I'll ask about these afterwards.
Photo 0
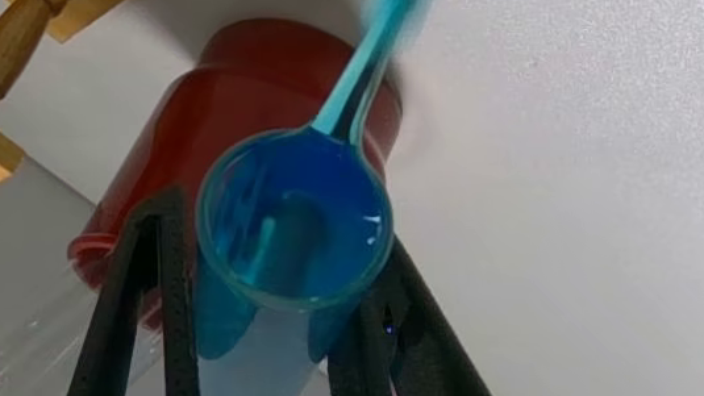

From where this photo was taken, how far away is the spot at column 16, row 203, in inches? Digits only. 17.2
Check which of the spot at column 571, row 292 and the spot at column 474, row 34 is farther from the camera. spot at column 571, row 292
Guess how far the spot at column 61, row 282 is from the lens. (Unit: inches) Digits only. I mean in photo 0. 17.7
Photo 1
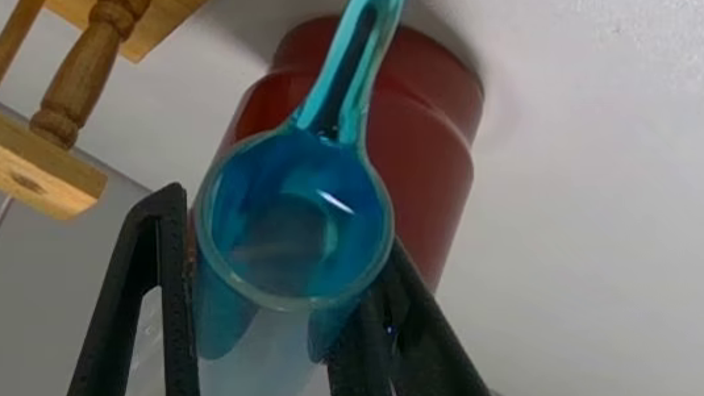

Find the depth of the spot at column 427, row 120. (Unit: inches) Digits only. 10.0
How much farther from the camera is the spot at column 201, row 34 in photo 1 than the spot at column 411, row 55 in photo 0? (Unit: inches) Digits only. 1.7
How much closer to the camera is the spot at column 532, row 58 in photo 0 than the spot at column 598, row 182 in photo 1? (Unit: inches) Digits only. 2.7
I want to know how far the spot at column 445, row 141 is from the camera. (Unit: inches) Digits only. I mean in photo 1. 10.1
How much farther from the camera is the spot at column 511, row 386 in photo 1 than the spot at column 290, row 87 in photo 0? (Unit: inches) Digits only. 12.9
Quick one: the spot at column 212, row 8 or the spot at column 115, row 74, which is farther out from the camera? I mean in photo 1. spot at column 115, row 74
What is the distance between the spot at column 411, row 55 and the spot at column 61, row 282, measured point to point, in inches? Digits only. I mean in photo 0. 10.8
